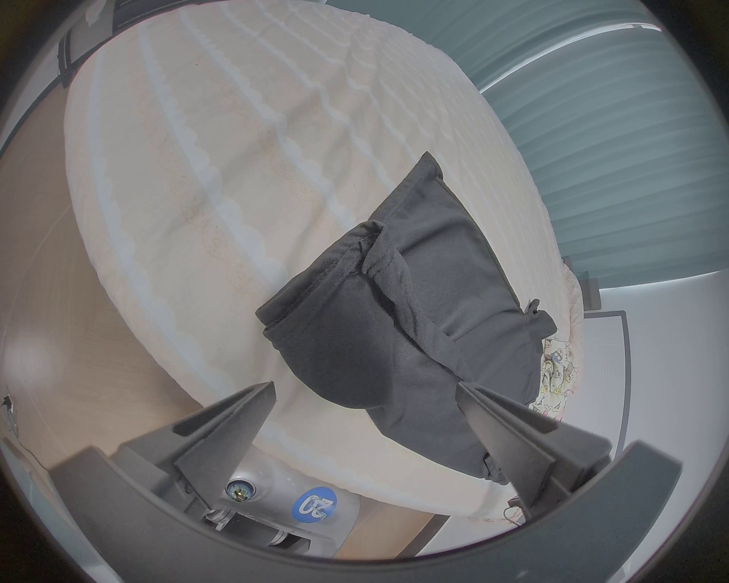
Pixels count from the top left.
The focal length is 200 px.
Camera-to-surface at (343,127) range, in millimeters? 172
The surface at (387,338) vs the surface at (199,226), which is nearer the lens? surface at (199,226)
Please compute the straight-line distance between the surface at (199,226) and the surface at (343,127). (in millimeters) 172
